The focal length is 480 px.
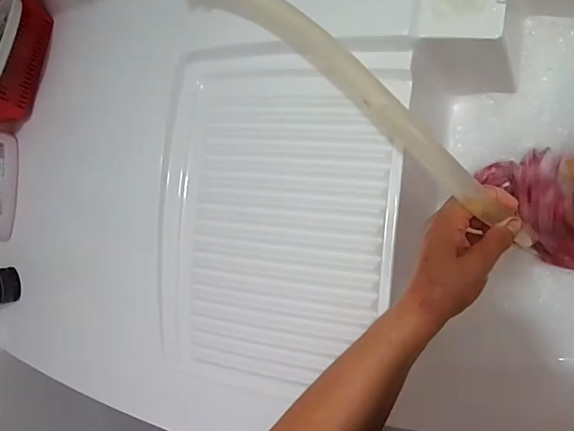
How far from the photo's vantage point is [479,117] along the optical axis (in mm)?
548

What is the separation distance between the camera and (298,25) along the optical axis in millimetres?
396

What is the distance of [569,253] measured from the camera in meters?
0.436

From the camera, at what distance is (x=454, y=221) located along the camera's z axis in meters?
0.358

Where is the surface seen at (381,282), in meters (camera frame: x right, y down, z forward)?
(0.089, 0.063, 0.443)

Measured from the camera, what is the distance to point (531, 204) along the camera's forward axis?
0.427 m

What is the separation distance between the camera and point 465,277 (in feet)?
1.129

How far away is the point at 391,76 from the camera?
17.47 inches

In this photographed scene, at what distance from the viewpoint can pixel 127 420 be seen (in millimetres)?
920

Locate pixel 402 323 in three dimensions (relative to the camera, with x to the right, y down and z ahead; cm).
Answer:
(8.8, 8.4, 35.4)

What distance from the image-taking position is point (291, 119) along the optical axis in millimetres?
481

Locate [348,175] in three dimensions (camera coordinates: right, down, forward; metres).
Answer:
(0.058, -0.037, 0.451)
